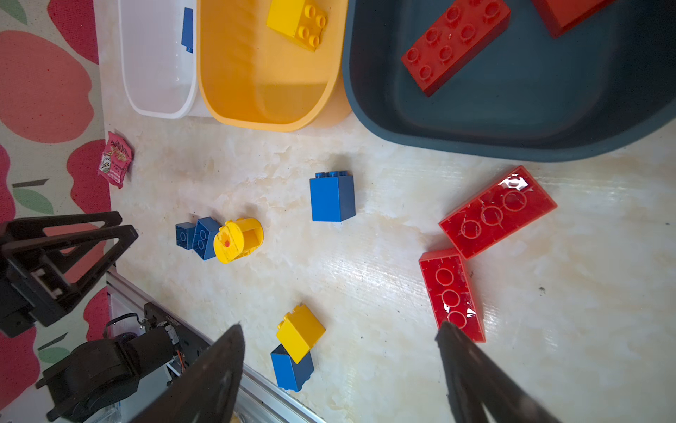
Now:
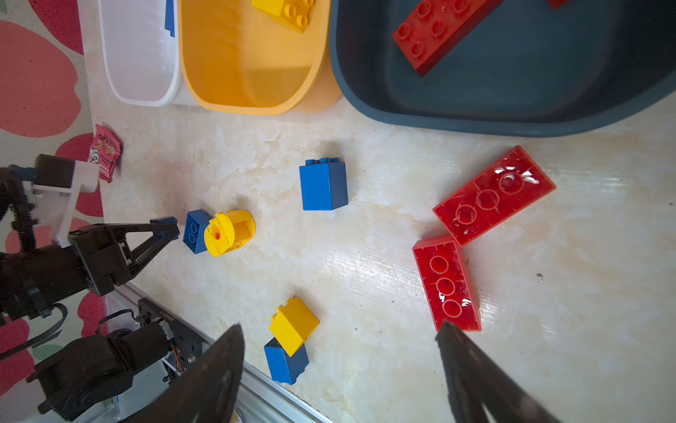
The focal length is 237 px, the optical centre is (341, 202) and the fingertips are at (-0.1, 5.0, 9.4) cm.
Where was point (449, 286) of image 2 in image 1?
[454, 297]
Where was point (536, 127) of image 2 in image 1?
[537, 153]
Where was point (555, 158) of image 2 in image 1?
[556, 177]
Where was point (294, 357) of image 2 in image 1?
[300, 365]
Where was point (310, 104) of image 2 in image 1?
[321, 120]
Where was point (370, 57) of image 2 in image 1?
[380, 78]
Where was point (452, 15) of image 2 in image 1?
[458, 42]
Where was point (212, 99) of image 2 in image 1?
[227, 113]
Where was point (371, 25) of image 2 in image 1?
[381, 48]
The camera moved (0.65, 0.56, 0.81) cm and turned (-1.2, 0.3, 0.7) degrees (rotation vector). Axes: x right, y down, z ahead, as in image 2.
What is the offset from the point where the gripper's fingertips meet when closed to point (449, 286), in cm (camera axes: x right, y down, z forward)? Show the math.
Match in image 1: (454, 297)
Lens distortion: small
With the camera's turn undone = (454, 297) rotated by (1.2, -0.3, -0.7) degrees = (453, 290)
Disparity in x = 453 - 449 = 4 px, too small to triangulate
Depth by eye ~ 17.7 cm
Right of the camera ~ 8.1 cm
Down from the camera ~ 5.9 cm
Offset = (right, down, depth) - fingertips = (8.1, 5.9, 17.7) - (-0.1, 5.0, 9.4) = (8.2, 0.9, 8.3) cm
Between the fingers? no
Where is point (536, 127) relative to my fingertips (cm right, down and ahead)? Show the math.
Match in image 1: (537, 153)
Lens distortion: small, but non-square pixels can throw off triangulation
Depth by eye ~ 10.6 cm
Right of the camera ~ 8.7 cm
Down from the camera ~ -3.1 cm
Offset = (right, down, depth) - fingertips = (8.7, -3.1, 10.6) - (-0.1, 5.0, 9.4) = (8.8, -8.1, 1.2) cm
Between the fingers? no
